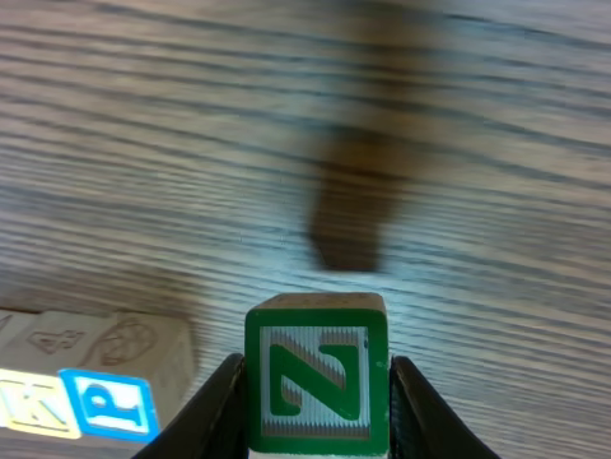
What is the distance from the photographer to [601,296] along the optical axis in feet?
0.394

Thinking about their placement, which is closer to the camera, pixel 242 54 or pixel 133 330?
pixel 242 54

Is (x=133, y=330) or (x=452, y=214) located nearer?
(x=452, y=214)

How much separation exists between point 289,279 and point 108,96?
77 millimetres

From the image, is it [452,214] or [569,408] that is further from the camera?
[569,408]

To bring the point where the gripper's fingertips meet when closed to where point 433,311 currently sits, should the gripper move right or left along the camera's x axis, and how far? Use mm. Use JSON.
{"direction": "right", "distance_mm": 39}

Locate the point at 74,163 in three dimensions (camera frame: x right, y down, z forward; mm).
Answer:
(-72, -21, 131)

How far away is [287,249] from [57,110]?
80mm

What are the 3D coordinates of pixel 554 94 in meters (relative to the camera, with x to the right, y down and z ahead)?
(0.061, -0.033, 0.099)

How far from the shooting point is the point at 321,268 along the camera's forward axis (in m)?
0.132

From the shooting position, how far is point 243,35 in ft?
0.345

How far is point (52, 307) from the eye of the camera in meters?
0.161

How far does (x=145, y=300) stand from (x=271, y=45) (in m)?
0.099

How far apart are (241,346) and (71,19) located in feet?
0.376

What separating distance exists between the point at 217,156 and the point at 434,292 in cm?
7.9

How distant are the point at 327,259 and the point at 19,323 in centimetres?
11.9

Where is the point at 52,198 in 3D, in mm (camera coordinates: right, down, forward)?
(-84, -10, 138)

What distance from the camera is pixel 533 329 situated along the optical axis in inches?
5.07

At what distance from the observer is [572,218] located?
0.111 metres

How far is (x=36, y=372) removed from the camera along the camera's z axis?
0.434 feet

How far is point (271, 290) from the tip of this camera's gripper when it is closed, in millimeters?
49

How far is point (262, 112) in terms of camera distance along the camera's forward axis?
0.113 m

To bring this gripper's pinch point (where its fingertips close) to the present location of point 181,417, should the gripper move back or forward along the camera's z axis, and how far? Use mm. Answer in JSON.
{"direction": "back", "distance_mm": 29}

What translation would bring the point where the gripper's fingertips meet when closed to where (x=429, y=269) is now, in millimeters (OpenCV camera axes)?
(36, -22, 31)

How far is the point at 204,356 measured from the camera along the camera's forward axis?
159 millimetres
